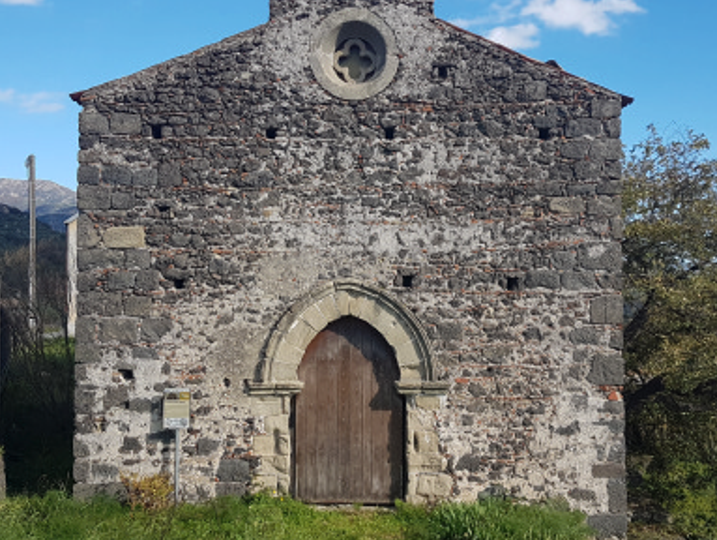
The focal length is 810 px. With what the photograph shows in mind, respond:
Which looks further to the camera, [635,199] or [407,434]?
[635,199]

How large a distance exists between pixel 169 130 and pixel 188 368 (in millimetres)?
2815

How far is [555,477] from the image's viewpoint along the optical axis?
9.21 m

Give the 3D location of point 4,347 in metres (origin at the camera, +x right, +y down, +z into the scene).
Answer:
(-5.84, 1.28, 13.37)

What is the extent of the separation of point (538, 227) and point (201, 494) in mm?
4977

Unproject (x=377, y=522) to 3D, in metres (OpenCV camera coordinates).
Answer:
(0.21, 2.79, 8.92)

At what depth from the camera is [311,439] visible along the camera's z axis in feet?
31.2

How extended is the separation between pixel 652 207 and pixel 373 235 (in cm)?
627

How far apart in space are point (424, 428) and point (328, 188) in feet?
9.89

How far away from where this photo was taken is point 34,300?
17736mm

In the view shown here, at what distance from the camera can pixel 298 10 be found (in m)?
9.66

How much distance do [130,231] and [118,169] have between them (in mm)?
752

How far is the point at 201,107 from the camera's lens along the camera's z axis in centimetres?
958

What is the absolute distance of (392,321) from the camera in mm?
9400

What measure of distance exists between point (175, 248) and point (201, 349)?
1226mm

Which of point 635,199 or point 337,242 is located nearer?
point 337,242

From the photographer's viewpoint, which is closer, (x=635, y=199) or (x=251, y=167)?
(x=251, y=167)

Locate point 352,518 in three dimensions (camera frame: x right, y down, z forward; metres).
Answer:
(-0.06, 2.79, 9.07)

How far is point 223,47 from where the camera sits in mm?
9645

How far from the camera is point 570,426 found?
922 centimetres

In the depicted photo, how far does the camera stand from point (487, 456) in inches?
365
